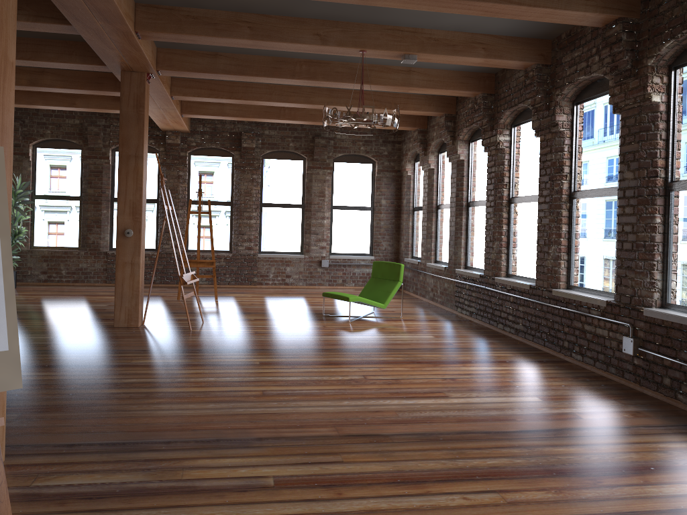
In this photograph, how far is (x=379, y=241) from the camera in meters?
12.6

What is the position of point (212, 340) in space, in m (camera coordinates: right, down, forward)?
(-1.44, 1.21, 6.53)

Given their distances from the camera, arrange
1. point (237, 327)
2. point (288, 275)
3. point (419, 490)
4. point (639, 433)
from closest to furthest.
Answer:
1. point (419, 490)
2. point (639, 433)
3. point (237, 327)
4. point (288, 275)

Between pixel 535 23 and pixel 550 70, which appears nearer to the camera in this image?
pixel 535 23

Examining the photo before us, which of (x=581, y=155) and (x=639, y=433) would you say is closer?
(x=639, y=433)

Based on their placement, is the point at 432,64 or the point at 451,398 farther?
the point at 432,64

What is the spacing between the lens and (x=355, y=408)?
4224 millimetres

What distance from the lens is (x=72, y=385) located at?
4.57 metres

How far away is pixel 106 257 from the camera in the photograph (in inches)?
461

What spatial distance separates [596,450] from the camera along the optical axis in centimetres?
353

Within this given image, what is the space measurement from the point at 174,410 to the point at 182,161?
27.9ft

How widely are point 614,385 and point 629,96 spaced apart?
2488 mm

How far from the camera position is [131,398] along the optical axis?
429cm

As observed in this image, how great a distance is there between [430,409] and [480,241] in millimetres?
4879

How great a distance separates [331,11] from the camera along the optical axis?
5.80 metres

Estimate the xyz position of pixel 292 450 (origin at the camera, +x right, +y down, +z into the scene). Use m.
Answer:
(-0.29, 1.26, 3.39)

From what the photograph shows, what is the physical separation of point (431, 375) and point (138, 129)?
451 cm

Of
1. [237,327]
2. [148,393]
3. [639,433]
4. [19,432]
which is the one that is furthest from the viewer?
[237,327]

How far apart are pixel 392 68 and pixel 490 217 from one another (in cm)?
237

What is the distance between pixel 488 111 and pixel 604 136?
7.32ft

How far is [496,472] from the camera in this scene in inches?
125

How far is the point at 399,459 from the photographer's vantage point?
3303mm

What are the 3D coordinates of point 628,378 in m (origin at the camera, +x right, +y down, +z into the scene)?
(2.44, 1.27, 5.10)
